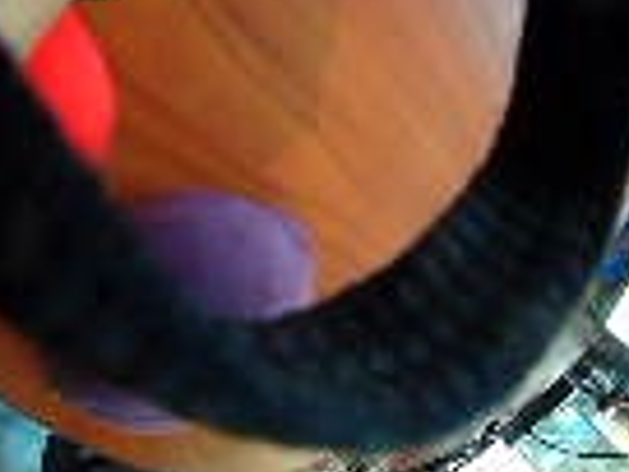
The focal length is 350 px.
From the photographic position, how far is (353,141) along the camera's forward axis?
18.0 cm

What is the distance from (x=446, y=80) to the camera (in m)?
0.17

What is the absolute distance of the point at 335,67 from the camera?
154mm

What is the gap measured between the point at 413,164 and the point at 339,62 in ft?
0.26

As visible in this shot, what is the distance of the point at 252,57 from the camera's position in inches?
5.61

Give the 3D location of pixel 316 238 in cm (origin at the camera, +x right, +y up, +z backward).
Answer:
(0.1, -0.2, -20.9)

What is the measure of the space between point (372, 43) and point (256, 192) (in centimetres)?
9.6

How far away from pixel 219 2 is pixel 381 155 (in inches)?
4.56

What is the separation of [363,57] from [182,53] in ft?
0.28

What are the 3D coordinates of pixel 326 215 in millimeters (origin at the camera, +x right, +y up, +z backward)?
(6, 12, -202)

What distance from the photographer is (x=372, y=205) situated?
20.7 centimetres

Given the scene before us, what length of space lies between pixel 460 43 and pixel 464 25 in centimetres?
1.1

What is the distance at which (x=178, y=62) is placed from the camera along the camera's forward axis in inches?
5.36

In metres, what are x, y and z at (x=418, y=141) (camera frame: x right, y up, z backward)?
(0.060, 0.053, -0.190)

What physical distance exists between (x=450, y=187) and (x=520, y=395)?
1.635ft

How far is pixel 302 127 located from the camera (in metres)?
0.17

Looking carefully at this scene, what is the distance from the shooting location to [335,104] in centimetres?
16.5

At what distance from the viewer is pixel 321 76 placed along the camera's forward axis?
0.509ft
